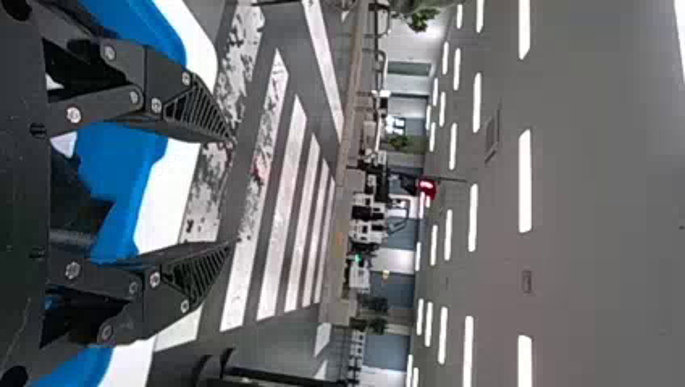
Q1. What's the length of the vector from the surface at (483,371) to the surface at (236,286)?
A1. Approximately 420.2 centimetres

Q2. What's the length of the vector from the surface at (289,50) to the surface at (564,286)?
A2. Approximately 333.0 centimetres

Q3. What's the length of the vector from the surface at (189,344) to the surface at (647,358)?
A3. Approximately 274.5 centimetres

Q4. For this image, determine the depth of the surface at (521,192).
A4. Approximately 436.4 centimetres

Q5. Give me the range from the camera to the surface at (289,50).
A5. Approximately 330.2 centimetres

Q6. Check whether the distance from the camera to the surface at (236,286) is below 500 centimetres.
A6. Yes

